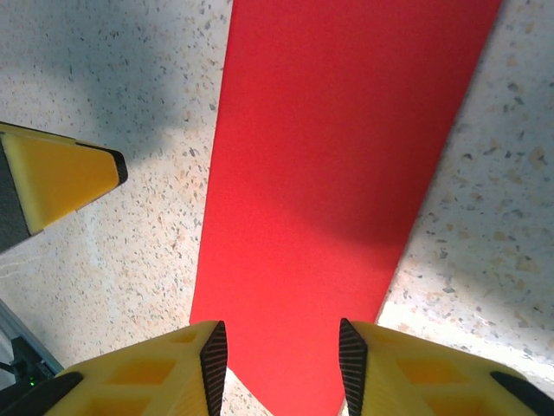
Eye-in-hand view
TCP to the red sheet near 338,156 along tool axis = 5 cm
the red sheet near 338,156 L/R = Right
